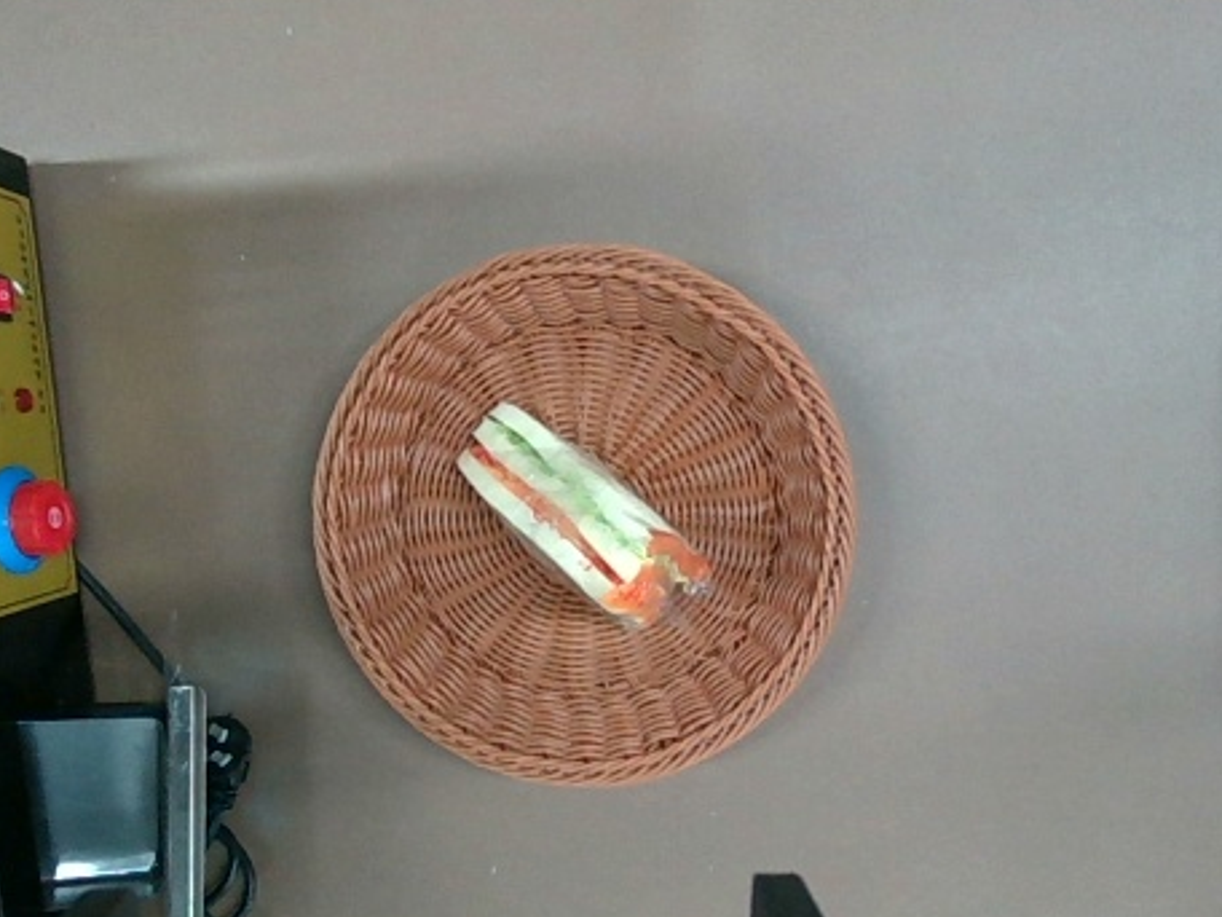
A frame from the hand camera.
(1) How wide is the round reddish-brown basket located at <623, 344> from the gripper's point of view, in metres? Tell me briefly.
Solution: The real width of the round reddish-brown basket located at <623, 344> is roughly 0.291 m.
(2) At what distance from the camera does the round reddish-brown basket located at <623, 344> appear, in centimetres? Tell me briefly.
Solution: The round reddish-brown basket located at <623, 344> sits 58.9 cm from the camera.
